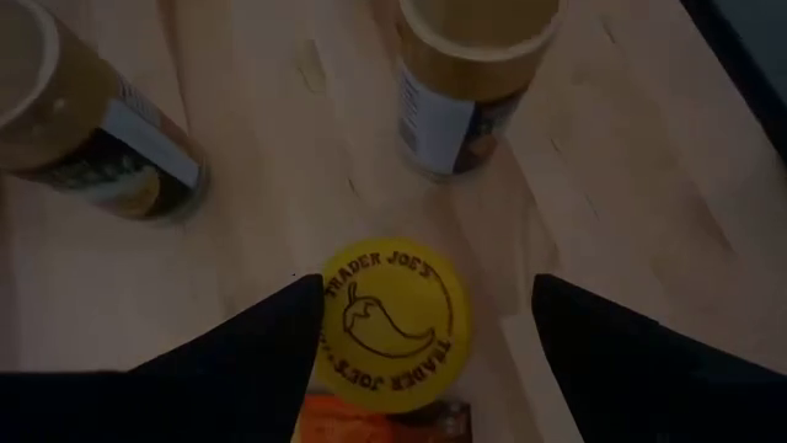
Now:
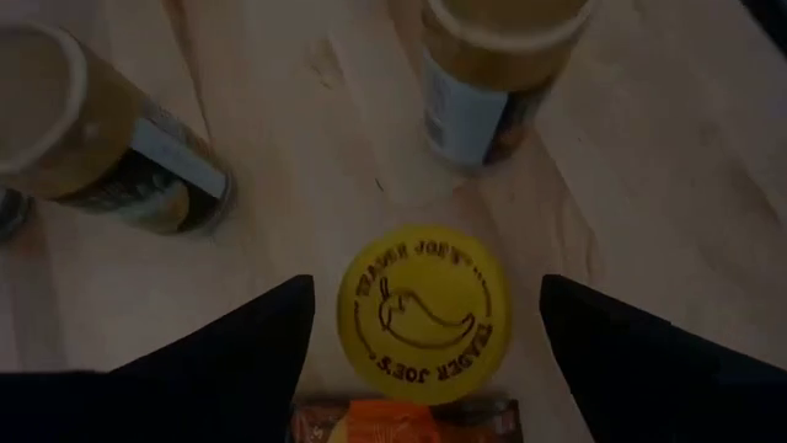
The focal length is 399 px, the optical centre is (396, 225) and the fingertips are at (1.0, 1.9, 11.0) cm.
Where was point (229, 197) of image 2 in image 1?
[202, 187]
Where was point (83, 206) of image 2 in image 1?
[46, 182]
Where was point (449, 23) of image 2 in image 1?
[421, 31]
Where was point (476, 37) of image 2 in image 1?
[447, 46]
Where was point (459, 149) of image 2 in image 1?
[430, 155]
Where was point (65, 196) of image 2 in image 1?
[27, 170]
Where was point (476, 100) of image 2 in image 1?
[445, 108]
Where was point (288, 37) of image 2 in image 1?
[275, 37]
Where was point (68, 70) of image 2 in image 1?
[41, 43]
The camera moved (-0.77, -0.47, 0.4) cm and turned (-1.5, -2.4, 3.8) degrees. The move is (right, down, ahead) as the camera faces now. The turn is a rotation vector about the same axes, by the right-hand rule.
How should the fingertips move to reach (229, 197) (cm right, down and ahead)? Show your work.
In image 1: (202, 187)
Lens distortion: small
Corrected for the turn = (202, 187) rotated by (1.5, 2.4, -3.8) degrees = (219, 189)
Shift in x = 219 − 229 = -10 px
Pixels from centre = 219 − 396 = -177 px
Depth = (focal length × move right − pixels from centre × move ahead) / shift = (399 × (-0.77) − (-177) × 0.4) / (-10) = (-307.23 − (-70.8)) / (-10) = -236.43 / (-10) = 23.6 cm
Right of the camera = (x − centre x) × depth / focal length = (229 − 396) × 23.6 / 399 = -9.9 cm
Down from the camera = (y − centre y) × depth / focal length = (197 − 225) × 23.6 / 399 = -1.7 cm
From the fingertips = (right, down, depth) − fingertips = (-9.9, -1.7, 23.6) − (1.0, 1.9, 11.0) = (-10.9, -3.6, 12.6) cm
Between the fingers? no
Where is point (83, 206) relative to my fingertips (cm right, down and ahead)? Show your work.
In image 1: (46, 182)
Lens distortion: small, but the parallax is too slight for a reliable depth
Estimated depth ≈ 16.2 cm
Right of the camera ≈ -12.9 cm
Down from the camera ≈ -0.8 cm
From the fingertips = (right, down, depth) − fingertips = (-12.9, -0.8, 16.2) − (1.0, 1.9, 11.0) = (-13.9, -2.7, 5.2) cm
Between the fingers? no
